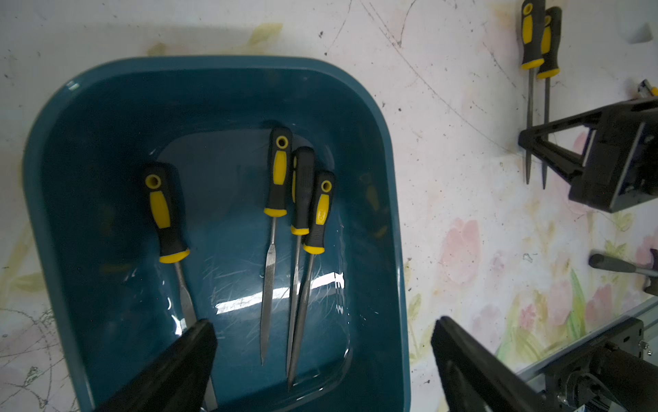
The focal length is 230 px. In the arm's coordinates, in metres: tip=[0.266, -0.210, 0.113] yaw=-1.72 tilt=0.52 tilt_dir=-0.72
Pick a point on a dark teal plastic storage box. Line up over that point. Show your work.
Dark teal plastic storage box: at (388, 185)
Going straight down, the gripper lands at: (289, 262)
Error right in the picture ~ 0.048 m
Error up in the picture ~ 0.057 m
Picture right, in the arm's axes = (cos(yaw), sin(yaw)) = (cos(-1.72), sin(-1.72)) = (-0.149, -0.989)
Picture up, in the arm's axes = (-sin(yaw), cos(yaw)) = (0.989, -0.149)
Move = error right * picture right + error up * picture up = 0.048 * (-0.149, -0.989) + 0.057 * (0.989, -0.149) = (0.049, -0.056) m
Target = tip + move = (0.266, -0.210) + (0.049, -0.056) = (0.315, -0.266) m
Length of the move = sqrt(0.049**2 + (-0.056)**2) = 0.074 m
Lined up to begin with (within 0.02 m)? 0.074 >= 0.02, so no
